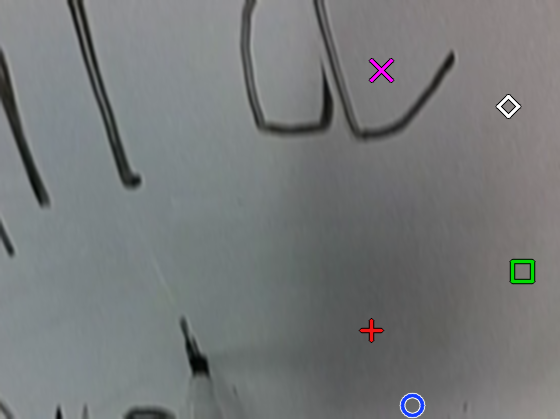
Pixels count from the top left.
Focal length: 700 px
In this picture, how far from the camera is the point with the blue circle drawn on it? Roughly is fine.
16 cm.
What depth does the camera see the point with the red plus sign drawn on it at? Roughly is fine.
14 cm.
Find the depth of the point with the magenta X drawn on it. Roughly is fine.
11 cm.
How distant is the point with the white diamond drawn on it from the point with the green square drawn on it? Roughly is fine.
4 cm.
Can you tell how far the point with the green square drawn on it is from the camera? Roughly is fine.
14 cm.
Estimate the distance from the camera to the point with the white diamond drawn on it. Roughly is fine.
12 cm.
